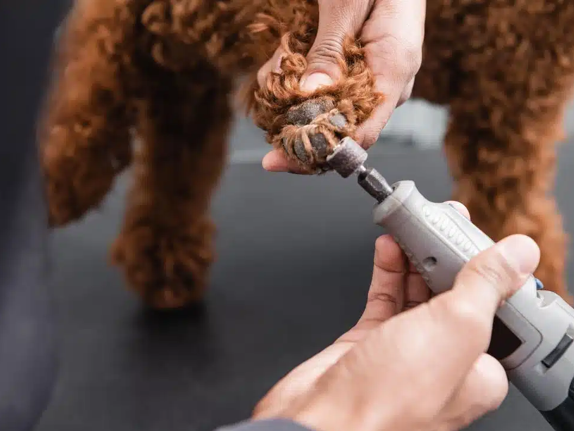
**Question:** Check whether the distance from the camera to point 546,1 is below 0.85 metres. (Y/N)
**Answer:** Y

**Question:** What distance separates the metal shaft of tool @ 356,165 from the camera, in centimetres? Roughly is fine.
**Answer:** It's 41 centimetres away.

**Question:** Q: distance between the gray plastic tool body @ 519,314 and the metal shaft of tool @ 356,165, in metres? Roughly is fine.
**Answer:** 0.10 metres

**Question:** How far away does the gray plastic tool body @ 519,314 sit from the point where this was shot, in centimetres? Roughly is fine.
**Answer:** The depth is 41 centimetres.

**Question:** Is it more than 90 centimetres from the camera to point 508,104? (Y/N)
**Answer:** N

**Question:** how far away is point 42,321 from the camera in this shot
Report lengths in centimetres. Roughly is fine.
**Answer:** Point 42,321 sits about 45 centimetres away.

